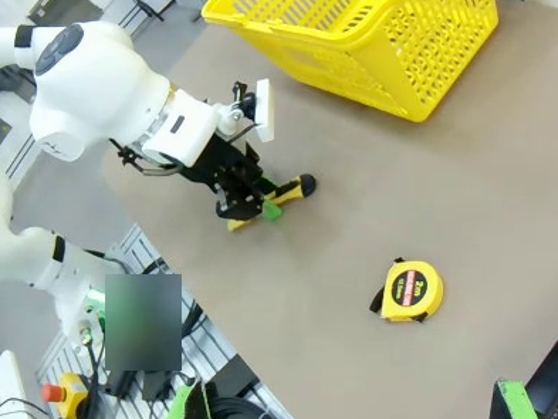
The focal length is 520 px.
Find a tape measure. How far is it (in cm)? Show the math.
Pixel: (411, 296)
Edge pixels: (397, 320), (427, 263)
Size in pixels = sqrt((427 - 397)^2 + (320 - 263)^2) = 64 px
Physical size: about 6.3 cm
Distance = focal length * physical size / size in pixels = 520 * 6.3 / 64 = 51.2 cm
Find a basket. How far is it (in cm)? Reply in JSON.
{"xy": [325, 12], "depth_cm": 77.7}
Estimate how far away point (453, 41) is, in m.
0.57
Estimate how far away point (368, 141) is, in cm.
65.6
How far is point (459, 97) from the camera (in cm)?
60.9
